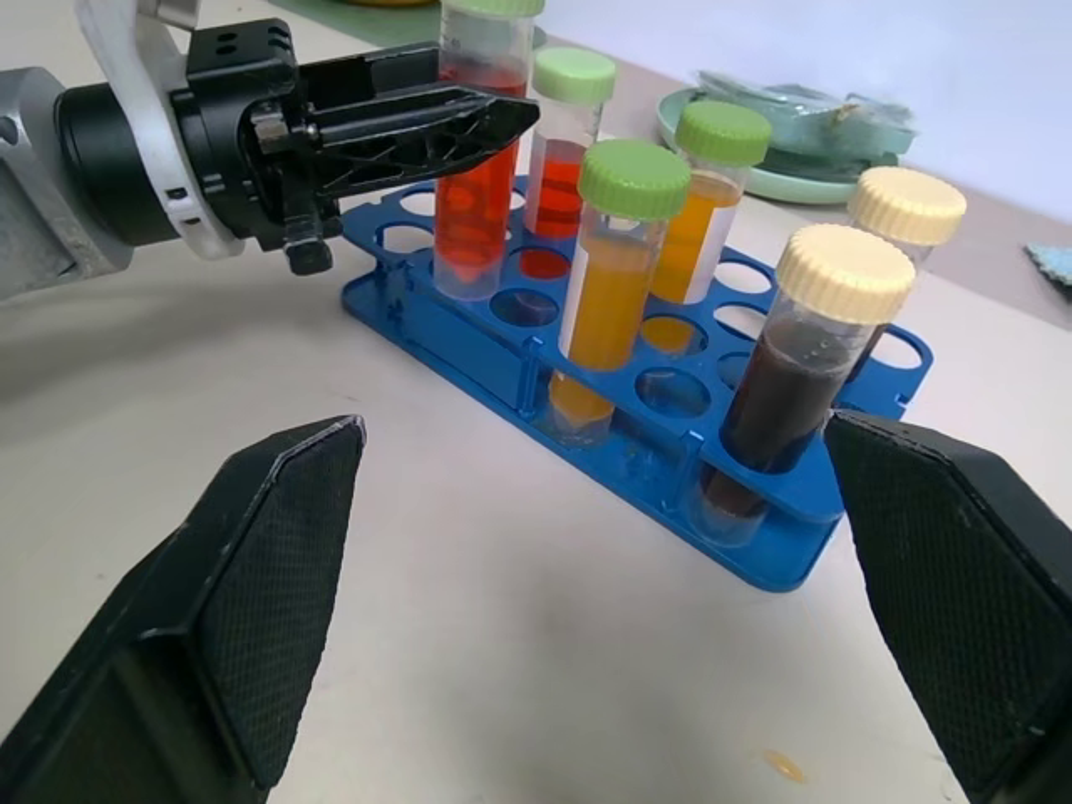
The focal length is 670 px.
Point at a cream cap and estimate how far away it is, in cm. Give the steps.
Pixel: (843, 272)
Endpoints: (787, 245), (902, 302)
Size in the image = sqrt((902 - 787)**2 + (302 - 245)**2) = 128 px
True size ~ 3.4 cm
Depth = focal length * true size / size in the image = 670 * 3.4 / 128 = 17.8 cm
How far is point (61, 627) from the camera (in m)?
0.198
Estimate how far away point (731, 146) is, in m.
0.246
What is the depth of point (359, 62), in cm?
23.0
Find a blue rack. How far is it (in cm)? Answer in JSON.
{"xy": [493, 347], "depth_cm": 27.6}
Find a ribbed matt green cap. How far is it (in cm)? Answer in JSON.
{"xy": [578, 76], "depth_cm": 27.4}
